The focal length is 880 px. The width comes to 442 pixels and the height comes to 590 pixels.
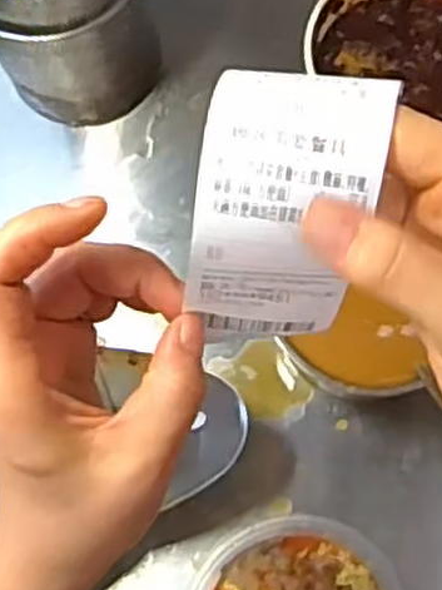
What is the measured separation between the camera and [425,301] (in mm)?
248

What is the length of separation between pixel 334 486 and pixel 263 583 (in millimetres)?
146

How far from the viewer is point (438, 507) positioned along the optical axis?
70.7 centimetres

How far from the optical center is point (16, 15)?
2.344 feet

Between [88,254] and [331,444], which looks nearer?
[88,254]

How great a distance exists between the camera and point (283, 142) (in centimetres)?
27.4

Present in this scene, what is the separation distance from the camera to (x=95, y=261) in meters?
0.308

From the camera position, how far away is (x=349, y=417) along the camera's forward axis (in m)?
0.752

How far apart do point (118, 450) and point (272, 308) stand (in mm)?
73

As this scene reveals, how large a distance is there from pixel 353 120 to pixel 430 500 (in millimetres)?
511

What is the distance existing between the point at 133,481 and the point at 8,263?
83 millimetres

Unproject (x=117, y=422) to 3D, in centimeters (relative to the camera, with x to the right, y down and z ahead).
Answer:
(-3.5, 4.4, 30.0)

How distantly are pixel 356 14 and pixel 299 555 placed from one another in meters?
0.434

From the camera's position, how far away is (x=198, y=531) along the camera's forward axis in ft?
2.409

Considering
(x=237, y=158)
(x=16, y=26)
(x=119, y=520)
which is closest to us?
(x=237, y=158)

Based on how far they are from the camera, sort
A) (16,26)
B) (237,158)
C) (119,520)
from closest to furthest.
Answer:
(237,158)
(119,520)
(16,26)

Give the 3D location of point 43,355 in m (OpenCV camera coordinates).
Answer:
(-0.058, 0.020, 0.296)

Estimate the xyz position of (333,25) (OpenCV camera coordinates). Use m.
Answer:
(0.093, -0.218, 0.739)

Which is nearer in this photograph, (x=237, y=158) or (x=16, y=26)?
(x=237, y=158)

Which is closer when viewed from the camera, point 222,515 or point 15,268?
point 15,268

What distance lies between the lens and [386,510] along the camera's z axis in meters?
0.726

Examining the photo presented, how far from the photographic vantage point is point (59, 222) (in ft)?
0.941

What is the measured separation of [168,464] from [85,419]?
0.032 metres
